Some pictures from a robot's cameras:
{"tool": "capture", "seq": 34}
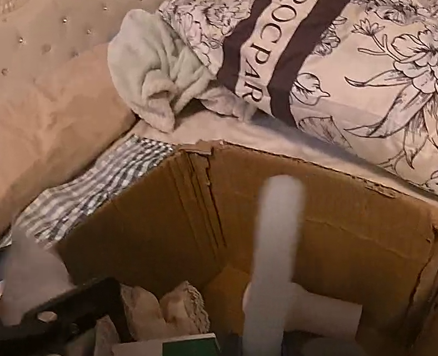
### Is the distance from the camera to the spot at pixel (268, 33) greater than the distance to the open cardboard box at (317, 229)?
yes

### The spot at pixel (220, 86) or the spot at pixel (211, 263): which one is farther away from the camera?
the spot at pixel (220, 86)

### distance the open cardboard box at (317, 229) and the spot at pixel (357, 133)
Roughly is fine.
21 centimetres

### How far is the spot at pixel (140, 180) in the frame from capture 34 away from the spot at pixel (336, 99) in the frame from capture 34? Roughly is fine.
27 centimetres

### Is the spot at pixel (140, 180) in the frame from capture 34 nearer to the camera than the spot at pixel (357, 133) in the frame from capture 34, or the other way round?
the spot at pixel (140, 180) in the frame from capture 34

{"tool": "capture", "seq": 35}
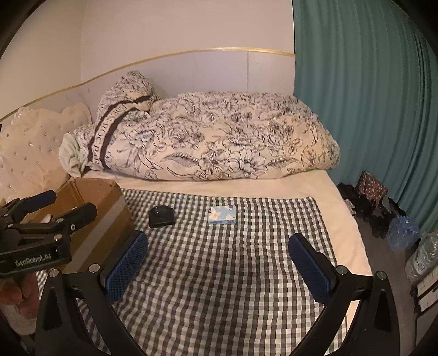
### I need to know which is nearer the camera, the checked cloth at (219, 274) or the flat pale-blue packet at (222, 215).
the checked cloth

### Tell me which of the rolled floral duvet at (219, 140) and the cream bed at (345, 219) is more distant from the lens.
the rolled floral duvet

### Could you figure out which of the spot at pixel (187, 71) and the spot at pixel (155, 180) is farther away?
the spot at pixel (187, 71)

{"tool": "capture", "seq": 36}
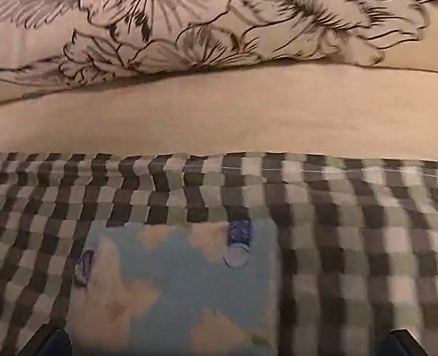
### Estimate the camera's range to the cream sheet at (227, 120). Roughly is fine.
21 centimetres

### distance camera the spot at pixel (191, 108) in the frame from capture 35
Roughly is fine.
69 centimetres

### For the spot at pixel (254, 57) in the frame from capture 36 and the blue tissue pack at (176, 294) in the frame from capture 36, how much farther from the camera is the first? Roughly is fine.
13 centimetres

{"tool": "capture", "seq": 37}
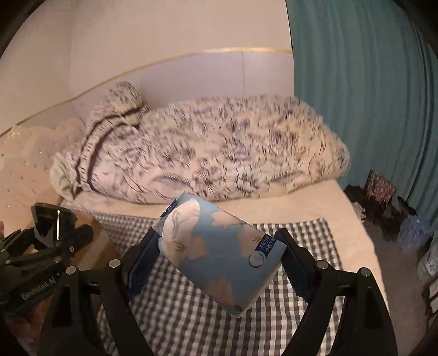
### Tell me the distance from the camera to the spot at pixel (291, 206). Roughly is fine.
46 centimetres

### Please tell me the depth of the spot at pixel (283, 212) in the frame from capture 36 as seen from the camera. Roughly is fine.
15 centimetres

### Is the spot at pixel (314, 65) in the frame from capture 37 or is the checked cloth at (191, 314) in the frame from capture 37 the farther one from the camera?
the spot at pixel (314, 65) in the frame from capture 37

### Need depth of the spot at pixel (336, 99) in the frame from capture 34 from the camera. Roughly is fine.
40 centimetres

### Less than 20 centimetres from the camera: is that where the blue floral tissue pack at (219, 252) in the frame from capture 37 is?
yes

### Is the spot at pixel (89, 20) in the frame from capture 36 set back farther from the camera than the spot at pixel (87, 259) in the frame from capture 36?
yes

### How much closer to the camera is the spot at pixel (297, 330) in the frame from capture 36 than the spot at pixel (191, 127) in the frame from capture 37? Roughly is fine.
51 centimetres

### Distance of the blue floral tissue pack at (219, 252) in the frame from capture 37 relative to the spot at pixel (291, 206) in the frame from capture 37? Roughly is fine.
43 centimetres

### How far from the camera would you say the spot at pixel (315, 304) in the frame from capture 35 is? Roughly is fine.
22 centimetres

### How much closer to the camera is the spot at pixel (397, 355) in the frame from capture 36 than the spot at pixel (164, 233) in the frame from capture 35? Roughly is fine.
32 centimetres

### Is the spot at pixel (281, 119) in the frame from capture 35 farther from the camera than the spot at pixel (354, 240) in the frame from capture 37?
yes

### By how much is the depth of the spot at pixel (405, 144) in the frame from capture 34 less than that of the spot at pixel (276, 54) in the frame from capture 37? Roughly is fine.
43 centimetres

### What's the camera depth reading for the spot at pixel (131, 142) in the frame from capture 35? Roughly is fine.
56 centimetres

